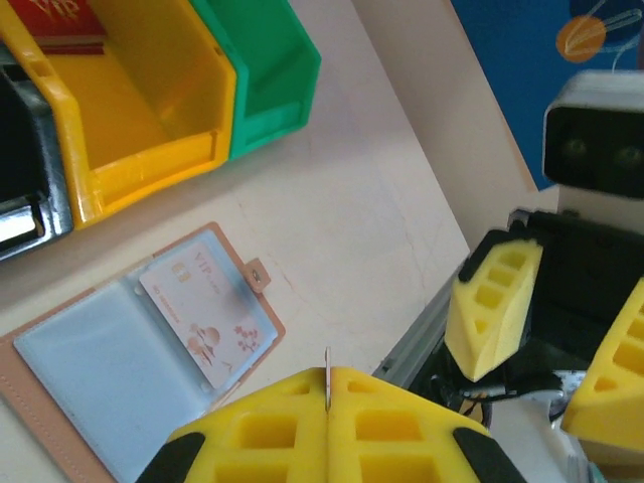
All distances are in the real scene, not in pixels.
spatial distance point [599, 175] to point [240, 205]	0.245 metres
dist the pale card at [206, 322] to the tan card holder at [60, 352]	0.084 metres
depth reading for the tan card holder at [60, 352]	0.196 metres
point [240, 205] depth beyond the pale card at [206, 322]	0.067 metres
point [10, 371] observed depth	0.180 metres
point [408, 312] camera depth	0.464 metres
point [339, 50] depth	0.566 metres
